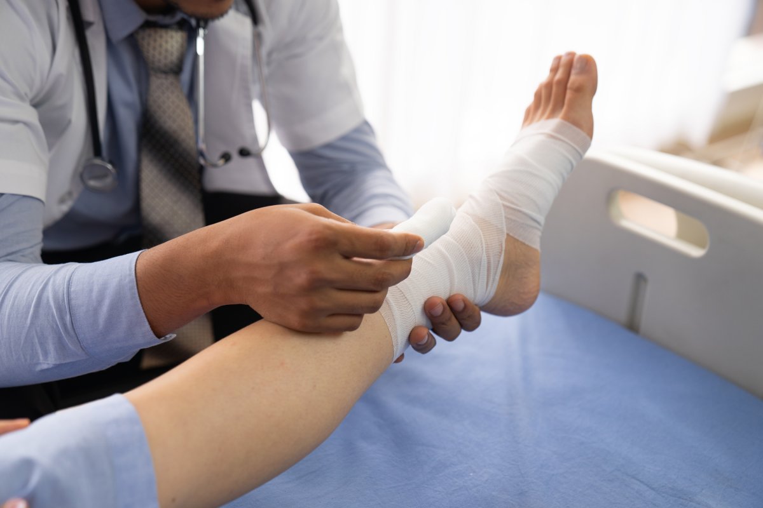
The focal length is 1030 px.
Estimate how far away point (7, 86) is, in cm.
116.2
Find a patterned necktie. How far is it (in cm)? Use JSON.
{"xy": [169, 171], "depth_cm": 139.9}
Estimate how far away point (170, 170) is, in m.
1.399
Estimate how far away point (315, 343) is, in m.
1.126
